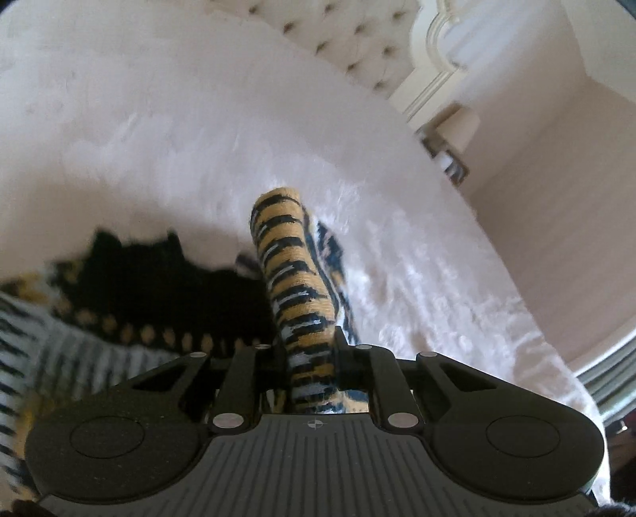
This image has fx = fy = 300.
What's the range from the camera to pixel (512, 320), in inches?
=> The distance between the lens and pixel (512, 320) is 24.7 inches.
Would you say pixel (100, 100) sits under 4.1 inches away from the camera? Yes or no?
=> no
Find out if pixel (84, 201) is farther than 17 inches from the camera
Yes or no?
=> no
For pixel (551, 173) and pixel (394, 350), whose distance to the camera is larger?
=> As for pixel (551, 173) and pixel (394, 350), the farther away is pixel (551, 173).
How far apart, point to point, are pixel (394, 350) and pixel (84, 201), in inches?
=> As the crow flies, pixel (394, 350) to pixel (84, 201) is 14.0 inches.
